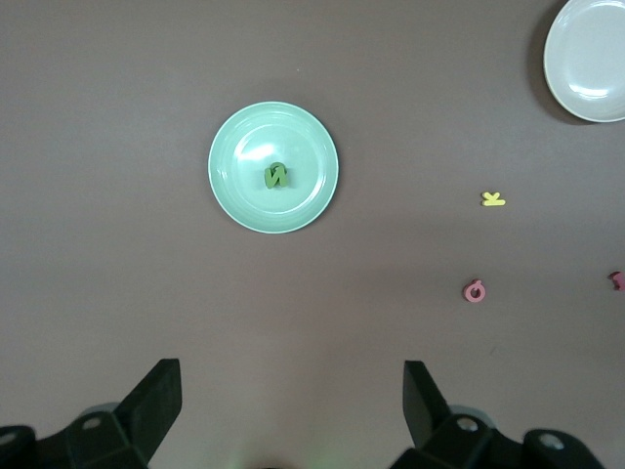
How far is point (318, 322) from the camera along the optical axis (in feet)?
2.130

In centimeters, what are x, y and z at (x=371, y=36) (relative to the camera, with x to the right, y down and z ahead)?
(8.5, -30.8, 57.3)

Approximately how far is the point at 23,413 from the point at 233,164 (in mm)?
593

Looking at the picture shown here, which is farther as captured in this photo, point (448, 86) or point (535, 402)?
point (535, 402)

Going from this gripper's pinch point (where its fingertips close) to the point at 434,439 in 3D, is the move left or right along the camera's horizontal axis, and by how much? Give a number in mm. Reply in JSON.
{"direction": "right", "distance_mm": 42}

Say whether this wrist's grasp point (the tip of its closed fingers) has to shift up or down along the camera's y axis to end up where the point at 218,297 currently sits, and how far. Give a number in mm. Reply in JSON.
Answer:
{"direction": "down", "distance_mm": 37}

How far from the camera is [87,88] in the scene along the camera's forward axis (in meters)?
0.586

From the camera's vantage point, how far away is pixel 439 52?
577mm

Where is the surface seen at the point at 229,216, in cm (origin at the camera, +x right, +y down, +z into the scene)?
(-14.1, -3.6, 61.9)

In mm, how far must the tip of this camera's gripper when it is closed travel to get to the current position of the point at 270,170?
460

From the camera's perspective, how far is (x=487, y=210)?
61.6cm

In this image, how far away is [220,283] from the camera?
25.10 inches

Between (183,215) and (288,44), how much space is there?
0.315 m

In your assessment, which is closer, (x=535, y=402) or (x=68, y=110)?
(x=68, y=110)

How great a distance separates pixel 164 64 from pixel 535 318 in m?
0.737

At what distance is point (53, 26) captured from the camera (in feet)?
1.875

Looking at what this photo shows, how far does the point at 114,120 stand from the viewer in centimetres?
59.4

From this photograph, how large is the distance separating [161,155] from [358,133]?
316mm

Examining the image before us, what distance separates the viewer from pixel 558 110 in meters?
0.591

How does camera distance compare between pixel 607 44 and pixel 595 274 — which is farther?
pixel 595 274

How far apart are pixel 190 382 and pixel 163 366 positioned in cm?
59.1

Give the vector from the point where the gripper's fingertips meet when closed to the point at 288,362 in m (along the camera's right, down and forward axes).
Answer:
(-0.037, 0.153, 0.497)

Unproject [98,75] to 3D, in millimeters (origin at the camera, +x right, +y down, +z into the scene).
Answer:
(-338, -253, 583)

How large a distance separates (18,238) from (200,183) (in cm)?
32.4

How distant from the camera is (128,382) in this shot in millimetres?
668
